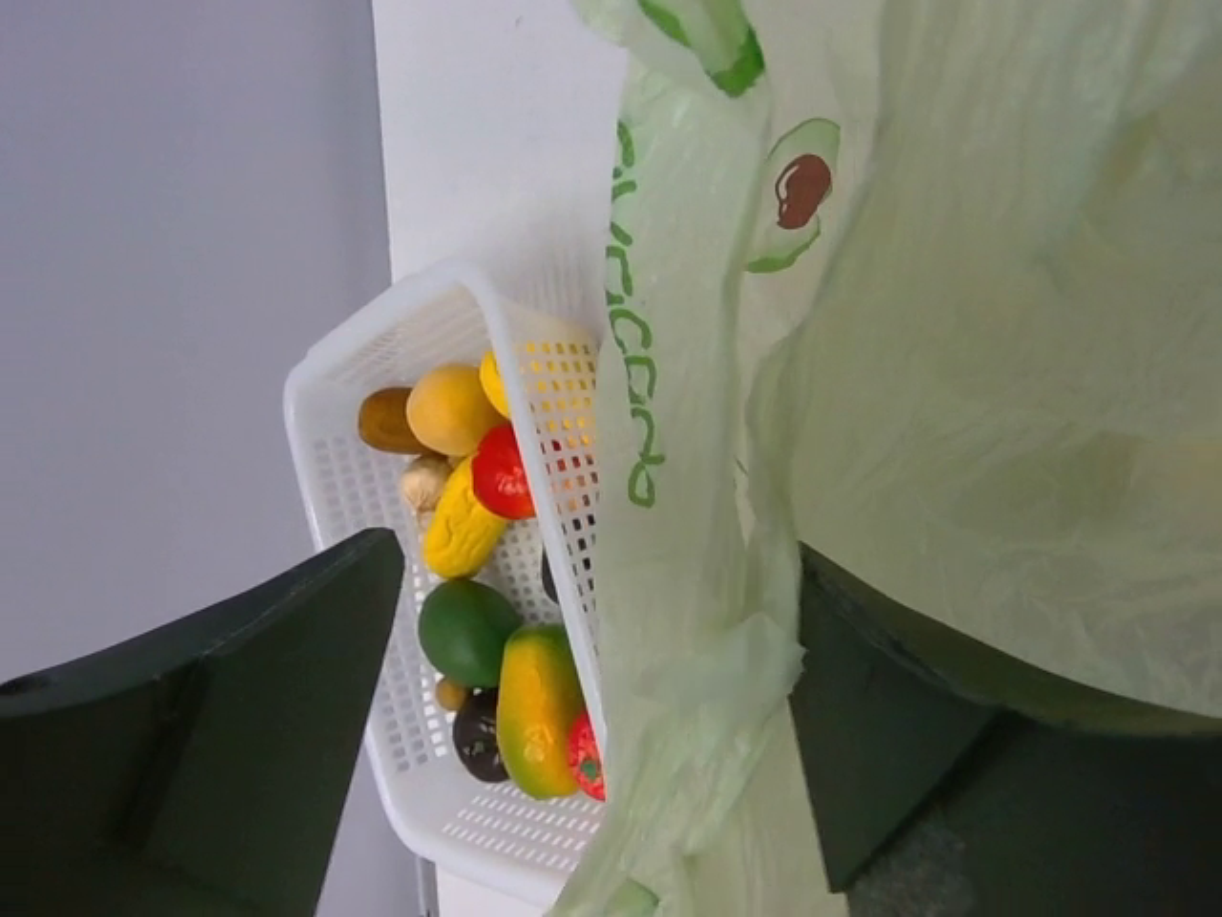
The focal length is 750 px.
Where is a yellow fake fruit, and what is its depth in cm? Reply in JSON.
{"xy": [541, 705], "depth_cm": 45.8}
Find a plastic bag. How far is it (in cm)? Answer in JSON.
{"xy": [986, 415], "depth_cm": 28.8}
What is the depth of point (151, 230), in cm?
50.2
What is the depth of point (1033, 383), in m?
0.286
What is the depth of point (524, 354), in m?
0.379
